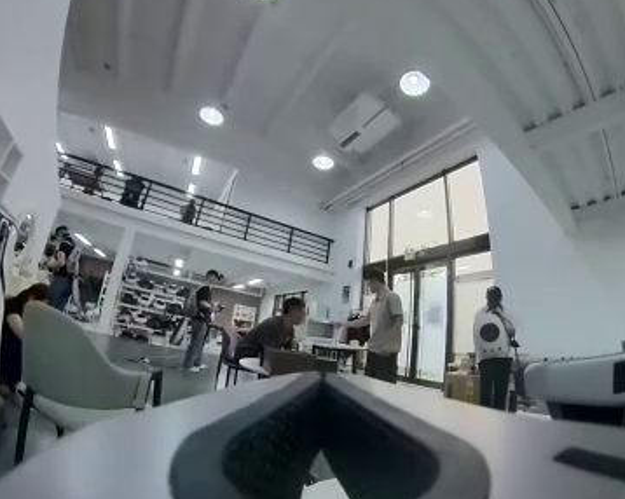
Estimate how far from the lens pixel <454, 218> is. 4.664 meters from the camera.
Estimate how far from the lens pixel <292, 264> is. 6.524 meters from the camera.
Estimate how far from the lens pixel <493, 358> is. 2.227 meters from the camera.
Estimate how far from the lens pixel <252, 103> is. 4.913 meters from the camera.
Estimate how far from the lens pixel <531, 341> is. 2.787 meters from the camera.
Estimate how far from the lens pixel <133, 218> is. 4.710 meters from the camera.
